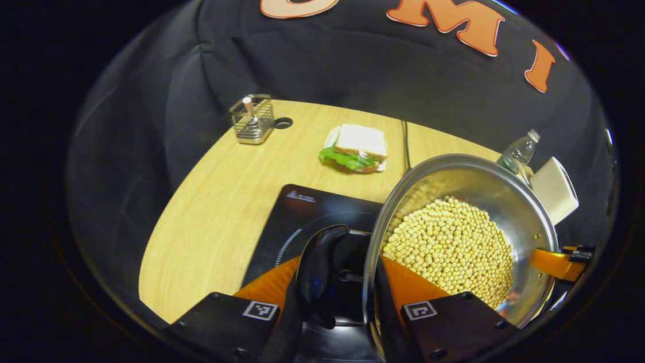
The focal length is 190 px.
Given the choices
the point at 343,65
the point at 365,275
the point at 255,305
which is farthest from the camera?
the point at 343,65

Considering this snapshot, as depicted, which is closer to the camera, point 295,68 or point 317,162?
point 317,162

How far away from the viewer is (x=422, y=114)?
470 millimetres

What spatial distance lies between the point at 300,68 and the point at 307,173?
402mm

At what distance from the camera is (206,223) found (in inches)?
9.77

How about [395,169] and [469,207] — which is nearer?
[469,207]

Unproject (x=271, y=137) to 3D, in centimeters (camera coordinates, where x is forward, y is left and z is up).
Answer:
(38.4, 11.5, 10.9)

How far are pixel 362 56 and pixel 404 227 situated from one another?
0.477m

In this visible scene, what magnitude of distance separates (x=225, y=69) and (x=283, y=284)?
2.531 feet

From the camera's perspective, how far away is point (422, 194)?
0.185 m

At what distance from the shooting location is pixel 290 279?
0.106 meters

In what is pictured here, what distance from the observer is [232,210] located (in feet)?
0.874

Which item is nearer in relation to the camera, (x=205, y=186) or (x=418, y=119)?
(x=205, y=186)

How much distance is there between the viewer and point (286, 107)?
1.595 ft

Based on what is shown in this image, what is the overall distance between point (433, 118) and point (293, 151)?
44.4 centimetres

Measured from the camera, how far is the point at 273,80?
521 millimetres

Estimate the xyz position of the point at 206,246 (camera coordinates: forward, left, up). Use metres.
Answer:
(0.225, 0.180, -0.111)

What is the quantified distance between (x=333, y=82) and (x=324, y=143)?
0.885 feet

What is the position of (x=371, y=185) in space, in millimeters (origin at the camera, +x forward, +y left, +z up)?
(306, -84, -8)

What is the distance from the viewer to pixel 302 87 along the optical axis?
1.700 ft

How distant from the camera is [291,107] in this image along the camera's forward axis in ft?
1.596

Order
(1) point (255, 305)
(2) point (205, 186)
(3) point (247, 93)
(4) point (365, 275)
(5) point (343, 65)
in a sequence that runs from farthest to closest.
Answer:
(3) point (247, 93) → (5) point (343, 65) → (2) point (205, 186) → (4) point (365, 275) → (1) point (255, 305)

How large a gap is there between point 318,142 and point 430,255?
313 millimetres
